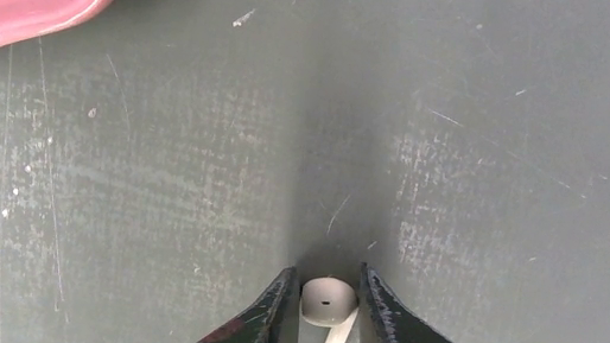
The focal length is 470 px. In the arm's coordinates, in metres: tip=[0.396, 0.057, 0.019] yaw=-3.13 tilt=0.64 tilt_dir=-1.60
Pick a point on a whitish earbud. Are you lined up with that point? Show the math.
Whitish earbud: pixel (328, 302)
Going straight down, the gripper lands at: (330, 278)
Gap right in the picture: about -0.001 m
Gap up in the picture: about -0.006 m
Picture right, in the arm's axes = (cos(yaw), sin(yaw)) = (cos(-3.13), sin(-3.13)) = (-1.000, -0.012)
Picture up, in the arm's axes = (-sin(yaw), cos(yaw)) = (0.012, -1.000)
Move = gap right * picture right + gap up * picture up = -0.001 * (-1.000, -0.012) + (-0.006) * (0.012, -1.000) = (0.001, 0.006) m
New position = tip + move = (0.396, 0.057) + (0.001, 0.006) = (0.397, 0.063) m
Distance to move = sqrt(0.001^2 + 0.006^2) = 0.006 m
Lined up (within 0.02 m)? 0.006 < 0.02, so yes
